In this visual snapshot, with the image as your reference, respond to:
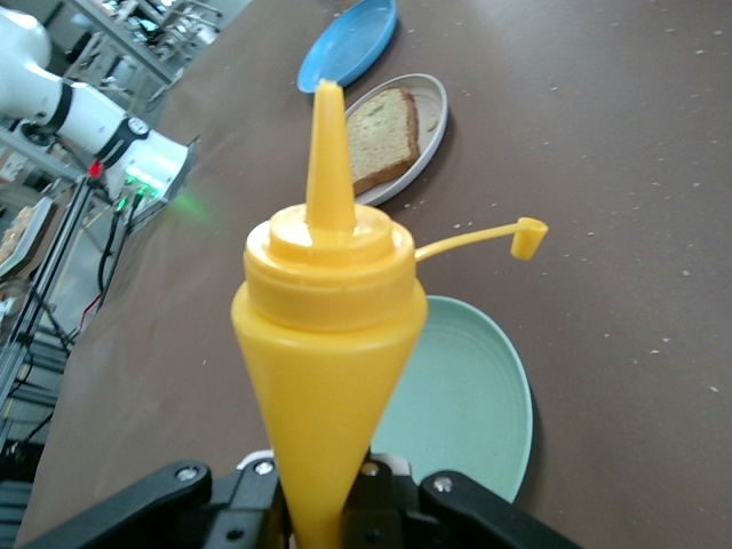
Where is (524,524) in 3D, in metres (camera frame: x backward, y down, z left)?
(-0.095, 0.054, -0.034)

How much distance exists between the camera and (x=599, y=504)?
0.250 m

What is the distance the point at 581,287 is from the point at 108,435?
660 mm

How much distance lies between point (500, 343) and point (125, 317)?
2.386 feet

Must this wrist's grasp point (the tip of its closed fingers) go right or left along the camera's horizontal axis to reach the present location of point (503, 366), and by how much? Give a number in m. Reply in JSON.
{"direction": "right", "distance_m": 0.105}

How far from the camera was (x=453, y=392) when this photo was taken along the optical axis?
33.1 centimetres

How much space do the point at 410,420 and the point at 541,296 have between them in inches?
5.41

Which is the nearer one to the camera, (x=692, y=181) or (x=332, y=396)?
(x=332, y=396)

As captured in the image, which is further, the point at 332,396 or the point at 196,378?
the point at 196,378

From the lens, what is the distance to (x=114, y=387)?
2.273ft

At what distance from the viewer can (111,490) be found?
564 mm

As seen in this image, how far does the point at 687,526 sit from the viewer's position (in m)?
0.224

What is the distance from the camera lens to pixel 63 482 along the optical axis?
65.1 centimetres

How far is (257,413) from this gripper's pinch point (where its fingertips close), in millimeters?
330

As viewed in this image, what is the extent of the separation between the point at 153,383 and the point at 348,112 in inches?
18.31

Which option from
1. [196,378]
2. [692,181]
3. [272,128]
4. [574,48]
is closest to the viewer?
[692,181]

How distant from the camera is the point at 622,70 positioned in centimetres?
38.3

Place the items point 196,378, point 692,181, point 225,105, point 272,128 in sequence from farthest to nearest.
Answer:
point 225,105, point 272,128, point 196,378, point 692,181

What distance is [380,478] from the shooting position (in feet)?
0.374

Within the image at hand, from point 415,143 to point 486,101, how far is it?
8.7 cm

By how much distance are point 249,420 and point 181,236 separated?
1.547ft

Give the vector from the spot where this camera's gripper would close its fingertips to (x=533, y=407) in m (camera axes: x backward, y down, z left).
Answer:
(-0.133, 0.029, -0.122)

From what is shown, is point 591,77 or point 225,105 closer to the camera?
point 591,77

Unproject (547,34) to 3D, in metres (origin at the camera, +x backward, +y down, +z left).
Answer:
(-0.463, -0.255, -0.188)

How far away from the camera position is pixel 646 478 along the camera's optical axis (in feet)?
0.796

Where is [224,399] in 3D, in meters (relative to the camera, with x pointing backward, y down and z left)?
(-0.508, 0.142, 0.166)

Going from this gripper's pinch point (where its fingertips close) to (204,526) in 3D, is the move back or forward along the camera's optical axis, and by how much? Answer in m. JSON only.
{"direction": "back", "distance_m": 0.062}
